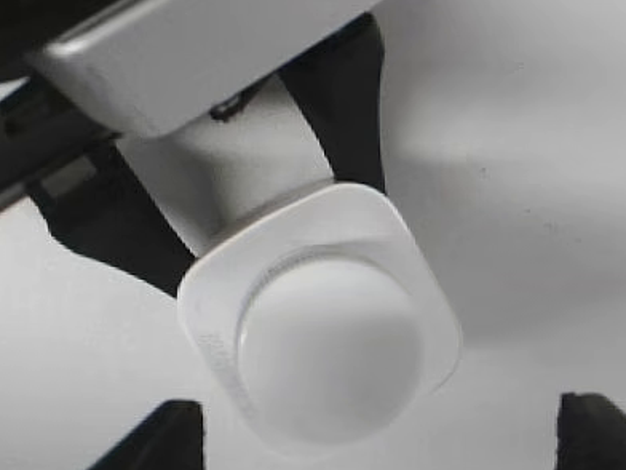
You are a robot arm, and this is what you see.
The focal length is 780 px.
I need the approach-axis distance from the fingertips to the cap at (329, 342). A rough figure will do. Looks like 4 centimeters.
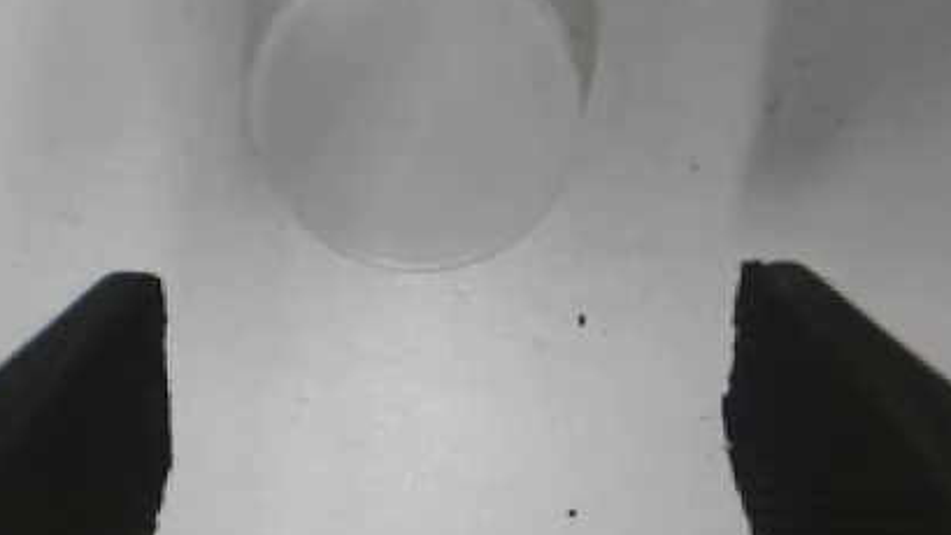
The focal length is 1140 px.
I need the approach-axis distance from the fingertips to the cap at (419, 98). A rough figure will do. Looks like 3 centimeters.
